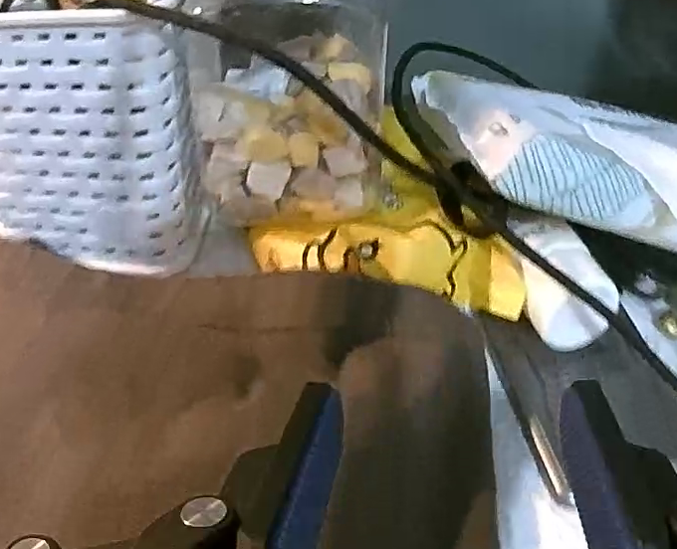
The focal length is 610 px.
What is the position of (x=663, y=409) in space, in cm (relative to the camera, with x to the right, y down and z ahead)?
(11.8, 5.2, 20.0)

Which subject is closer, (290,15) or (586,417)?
(586,417)

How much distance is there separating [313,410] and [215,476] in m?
0.075

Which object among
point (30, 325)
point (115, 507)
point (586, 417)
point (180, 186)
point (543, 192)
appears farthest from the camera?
point (180, 186)

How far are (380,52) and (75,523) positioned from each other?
0.174 meters

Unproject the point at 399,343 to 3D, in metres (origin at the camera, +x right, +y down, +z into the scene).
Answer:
(0.019, 0.022, 0.194)

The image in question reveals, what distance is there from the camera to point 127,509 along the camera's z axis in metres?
0.161

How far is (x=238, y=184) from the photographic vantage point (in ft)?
0.715

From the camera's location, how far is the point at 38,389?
0.188 m

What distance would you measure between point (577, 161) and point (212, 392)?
0.446 feet

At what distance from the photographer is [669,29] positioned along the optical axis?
1.522ft

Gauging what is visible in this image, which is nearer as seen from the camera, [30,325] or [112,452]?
[112,452]

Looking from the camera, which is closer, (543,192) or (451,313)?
(543,192)

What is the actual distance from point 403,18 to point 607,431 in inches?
16.93

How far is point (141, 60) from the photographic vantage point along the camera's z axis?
0.605 feet

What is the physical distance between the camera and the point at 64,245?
238 mm

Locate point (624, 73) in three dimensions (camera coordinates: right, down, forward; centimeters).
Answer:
(25.7, -18.4, 49.3)

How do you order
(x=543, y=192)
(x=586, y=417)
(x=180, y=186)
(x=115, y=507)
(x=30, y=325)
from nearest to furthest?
(x=586, y=417) → (x=115, y=507) → (x=543, y=192) → (x=30, y=325) → (x=180, y=186)

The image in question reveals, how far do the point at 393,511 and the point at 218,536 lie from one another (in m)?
0.096

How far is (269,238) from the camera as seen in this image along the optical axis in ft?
0.734

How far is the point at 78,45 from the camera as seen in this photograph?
177mm

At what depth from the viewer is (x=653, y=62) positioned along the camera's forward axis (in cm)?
48.5

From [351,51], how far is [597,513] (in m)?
0.152
